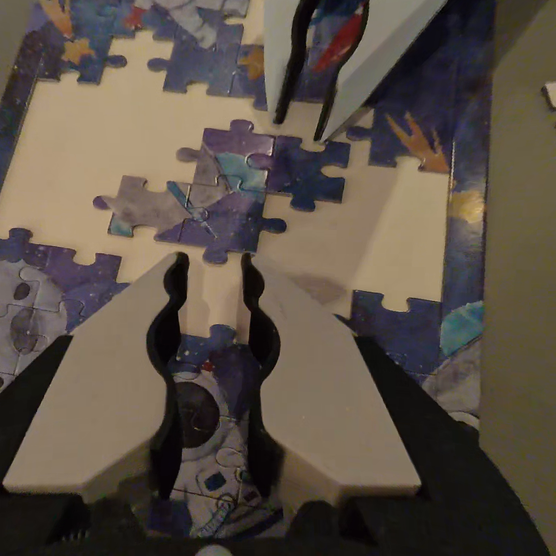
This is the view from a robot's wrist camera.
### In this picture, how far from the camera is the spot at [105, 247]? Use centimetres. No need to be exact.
16 cm or so.

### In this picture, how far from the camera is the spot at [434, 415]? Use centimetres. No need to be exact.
8 cm or so.

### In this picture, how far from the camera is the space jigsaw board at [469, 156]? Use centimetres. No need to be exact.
18 cm or so.

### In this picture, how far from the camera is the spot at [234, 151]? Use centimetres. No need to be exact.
17 cm or so.

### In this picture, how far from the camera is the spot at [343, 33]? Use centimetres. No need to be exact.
19 cm or so.

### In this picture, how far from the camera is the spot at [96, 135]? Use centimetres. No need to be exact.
17 cm or so.

